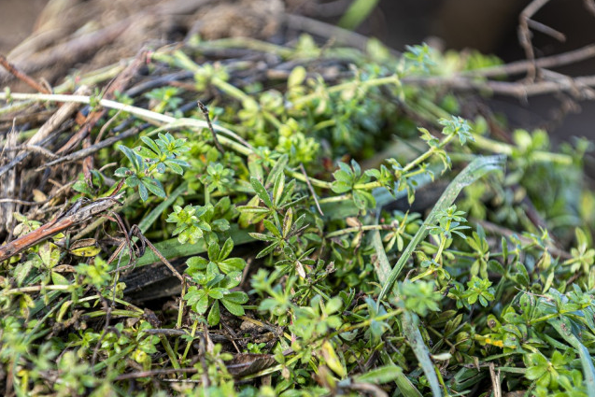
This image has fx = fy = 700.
the slender grass leaf at [443, 205] camera distance: 22.5 cm
